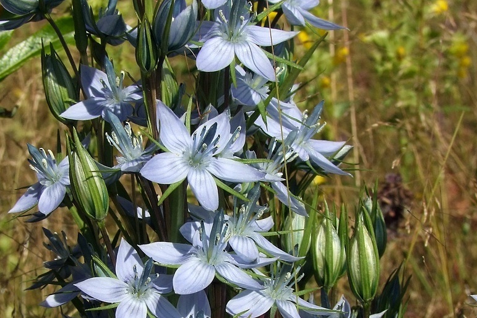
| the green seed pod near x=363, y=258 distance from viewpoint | 26.0 centimeters. |
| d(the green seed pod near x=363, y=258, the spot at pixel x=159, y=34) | 6.8 centimeters. |
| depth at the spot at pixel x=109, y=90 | 26.1 centimeters. |
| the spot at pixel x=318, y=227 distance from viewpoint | 27.3 centimeters. |
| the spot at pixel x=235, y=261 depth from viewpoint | 24.3 centimeters. |
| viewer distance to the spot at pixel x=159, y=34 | 24.7 centimeters. |
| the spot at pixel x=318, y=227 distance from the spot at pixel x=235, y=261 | 3.7 centimeters. |
